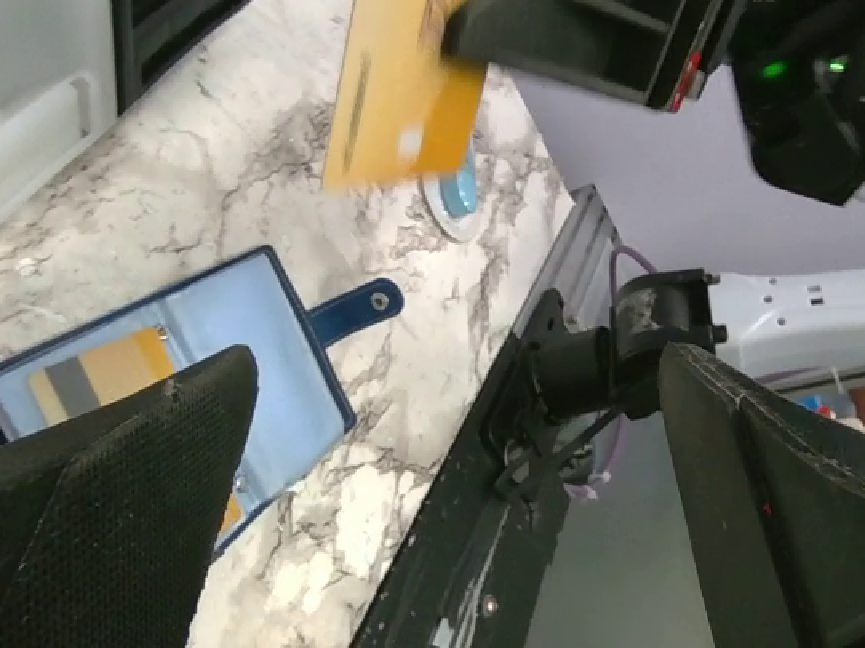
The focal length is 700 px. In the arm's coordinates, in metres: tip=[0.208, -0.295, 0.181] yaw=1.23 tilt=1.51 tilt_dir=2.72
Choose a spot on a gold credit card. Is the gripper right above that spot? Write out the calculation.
Gold credit card: at (104, 375)
Spot straight below the gripper: (36, 490)
Error right in the picture ≈ 0.005 m
Error up in the picture ≈ 0.041 m
Picture right, in the arm's axes = (cos(yaw), sin(yaw)) = (cos(1.23), sin(1.23)) = (0.334, 0.942)
Picture up, in the arm's axes = (-sin(yaw), cos(yaw)) = (-0.942, 0.334)
Move = error right × picture right + error up × picture up = 0.005 × (0.334, 0.942) + 0.041 × (-0.942, 0.334) = (-0.037, 0.018) m
New position = tip + move = (0.208, -0.295) + (-0.037, 0.018) = (0.171, -0.277) m
Length of the move = √((-0.037)² + 0.018²) = 0.041 m
Lined up (within 0.02 m)? 0.041 ≥ 0.02, so no
